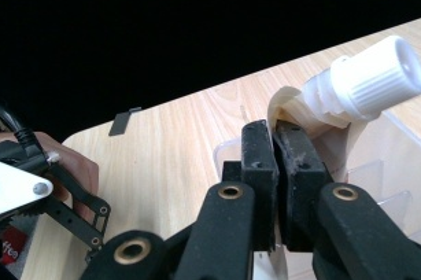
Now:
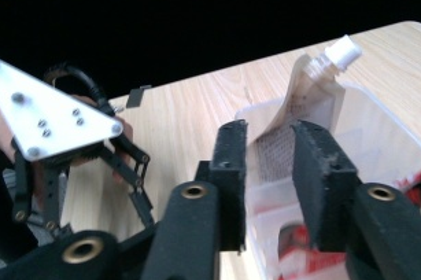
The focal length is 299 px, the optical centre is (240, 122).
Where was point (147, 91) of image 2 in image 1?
[134, 115]
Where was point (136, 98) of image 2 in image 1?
[121, 123]
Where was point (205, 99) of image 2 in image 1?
[195, 122]
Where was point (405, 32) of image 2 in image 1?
out of view
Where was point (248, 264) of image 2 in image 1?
out of view
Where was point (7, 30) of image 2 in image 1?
[8, 55]
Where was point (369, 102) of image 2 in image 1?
[390, 126]
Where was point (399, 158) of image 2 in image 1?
out of view
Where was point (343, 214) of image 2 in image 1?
on the gripper
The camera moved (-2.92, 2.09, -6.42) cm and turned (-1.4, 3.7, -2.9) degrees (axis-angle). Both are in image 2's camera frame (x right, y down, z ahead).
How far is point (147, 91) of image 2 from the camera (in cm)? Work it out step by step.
Match in image 1: (134, 115)
Lens distortion: small
Without the rotation = (134, 115) rotated by (1.4, -3.7, 2.9) degrees = (112, 101)
Shift in x = 112 - 147 = -35 px
Pixels from centre = 112 - 240 = -128 px
Depth = (focal length × move right - pixels from centre × move ahead) / shift = (299 × (-2.92) - (-128) × (-6.42)) / (-35) = (-873.08 - 821.76) / (-35) = -1694.84 / (-35) = 48.4 cm
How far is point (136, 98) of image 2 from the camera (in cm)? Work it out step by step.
Match in image 1: (121, 123)
Lens distortion: small
Without the rotation = (121, 123) rotated by (1.4, -3.7, 2.9) degrees = (98, 109)
Shift in x = 98 - 136 = -38 px
Pixels from centre = 98 - 240 = -142 px
Depth = (focal length × move right - pixels from centre × move ahead) / shift = (299 × (-2.92) - (-142) × (-6.42)) / (-38) = (-873.08 - 911.64) / (-38) = -1784.72 / (-38) = 47.0 cm
